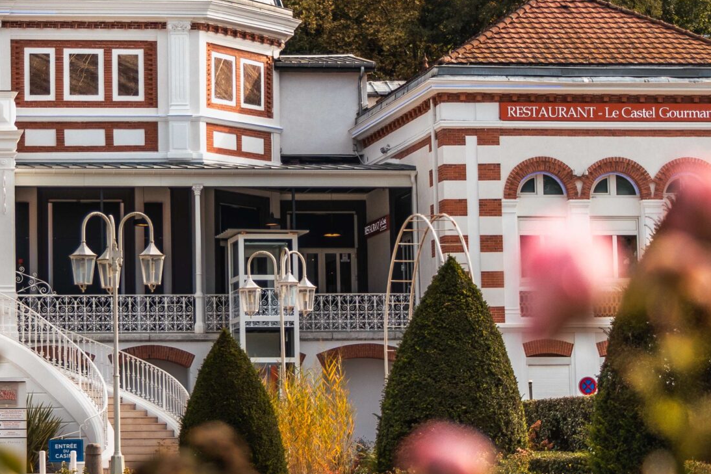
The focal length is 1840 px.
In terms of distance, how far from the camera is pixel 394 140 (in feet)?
127

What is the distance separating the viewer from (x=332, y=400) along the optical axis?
1113 inches

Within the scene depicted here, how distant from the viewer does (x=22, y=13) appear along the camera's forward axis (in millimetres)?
37339

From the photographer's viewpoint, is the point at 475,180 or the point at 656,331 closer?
the point at 656,331

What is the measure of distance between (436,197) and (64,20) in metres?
8.67

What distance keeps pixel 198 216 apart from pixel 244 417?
13.0 m

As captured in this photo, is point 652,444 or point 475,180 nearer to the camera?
point 652,444

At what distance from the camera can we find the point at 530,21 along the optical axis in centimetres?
3783

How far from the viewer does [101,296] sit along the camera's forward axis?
34978 mm

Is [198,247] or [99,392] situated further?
[198,247]

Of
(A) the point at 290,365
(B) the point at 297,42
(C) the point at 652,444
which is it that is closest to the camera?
(C) the point at 652,444

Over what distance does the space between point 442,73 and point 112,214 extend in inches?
303

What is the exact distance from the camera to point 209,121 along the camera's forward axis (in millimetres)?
38201

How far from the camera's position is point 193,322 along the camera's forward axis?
35.1 meters

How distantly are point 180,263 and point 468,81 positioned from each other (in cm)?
712

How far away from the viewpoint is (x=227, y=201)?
38680mm

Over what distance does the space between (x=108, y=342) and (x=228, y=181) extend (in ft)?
14.2

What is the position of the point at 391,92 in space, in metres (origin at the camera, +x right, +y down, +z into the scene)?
(0.76, -3.07, 39.23)

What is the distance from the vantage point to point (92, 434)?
2900cm

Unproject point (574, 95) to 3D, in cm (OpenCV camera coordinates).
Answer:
(423, -276, 3617)

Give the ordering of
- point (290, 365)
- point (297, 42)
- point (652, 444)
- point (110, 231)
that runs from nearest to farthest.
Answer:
point (652, 444), point (110, 231), point (290, 365), point (297, 42)

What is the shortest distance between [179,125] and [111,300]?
17.3 ft

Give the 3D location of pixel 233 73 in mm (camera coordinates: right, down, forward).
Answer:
(-2598, -3506, 39208)
